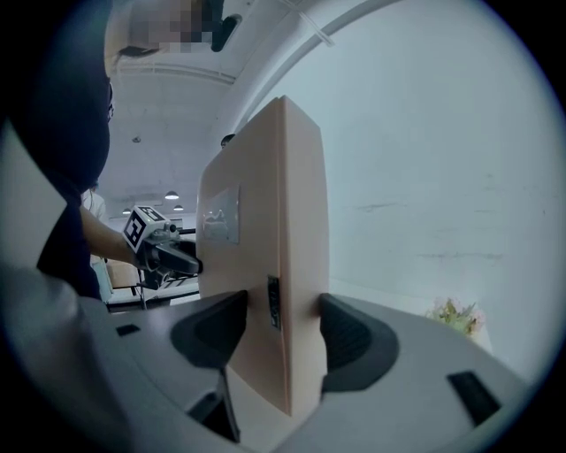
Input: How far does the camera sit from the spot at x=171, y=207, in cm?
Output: Its depth is about 544.1 cm.
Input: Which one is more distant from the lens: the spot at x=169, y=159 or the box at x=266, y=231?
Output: It would be the spot at x=169, y=159.
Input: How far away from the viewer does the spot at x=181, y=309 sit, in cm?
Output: It's about 5.0 cm away.
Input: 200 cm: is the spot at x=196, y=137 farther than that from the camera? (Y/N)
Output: Y
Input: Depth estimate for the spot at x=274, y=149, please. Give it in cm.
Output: That's 8.7 cm.
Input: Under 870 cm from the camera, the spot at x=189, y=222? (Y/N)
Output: Y
